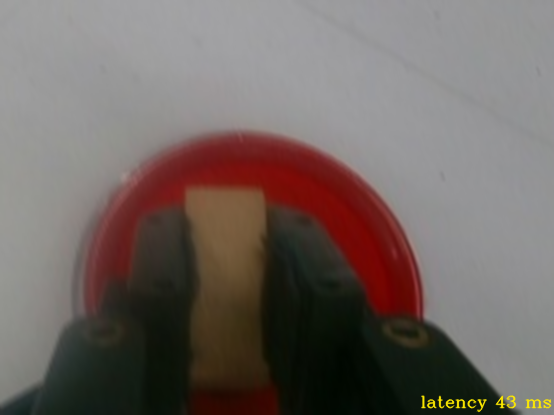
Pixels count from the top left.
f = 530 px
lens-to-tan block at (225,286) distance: 9 cm
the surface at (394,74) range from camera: 17 cm
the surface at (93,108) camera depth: 14 cm
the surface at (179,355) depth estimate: 7 cm
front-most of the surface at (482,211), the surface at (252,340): the surface at (252,340)
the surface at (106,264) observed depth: 11 cm
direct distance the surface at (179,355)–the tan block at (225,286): 2 cm
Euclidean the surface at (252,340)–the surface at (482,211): 10 cm
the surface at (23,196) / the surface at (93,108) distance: 3 cm
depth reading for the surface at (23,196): 13 cm
